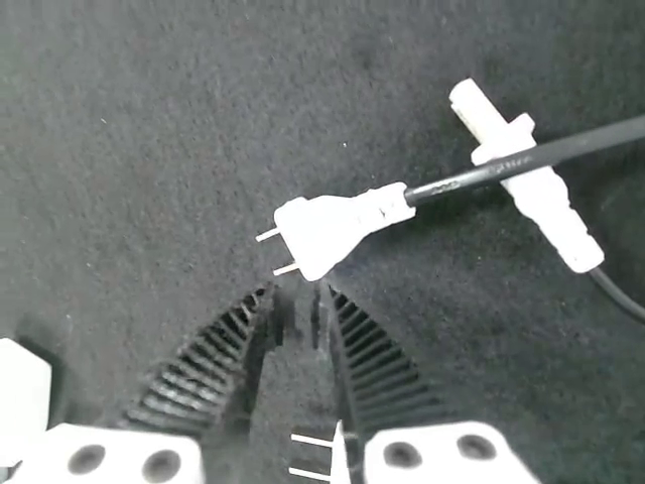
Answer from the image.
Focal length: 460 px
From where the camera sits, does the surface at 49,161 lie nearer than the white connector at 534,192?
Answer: No
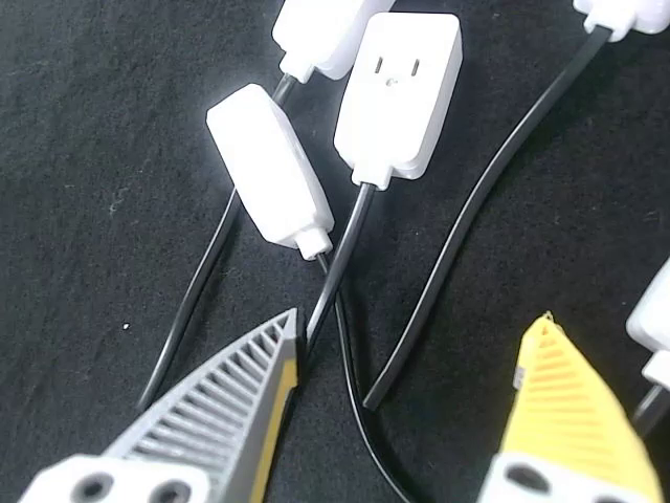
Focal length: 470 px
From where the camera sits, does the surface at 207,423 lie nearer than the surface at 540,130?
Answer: Yes
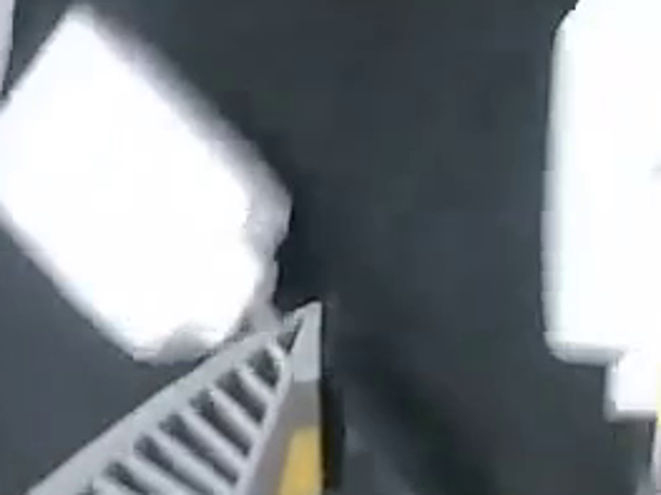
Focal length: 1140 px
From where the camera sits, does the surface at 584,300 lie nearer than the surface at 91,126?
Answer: Yes
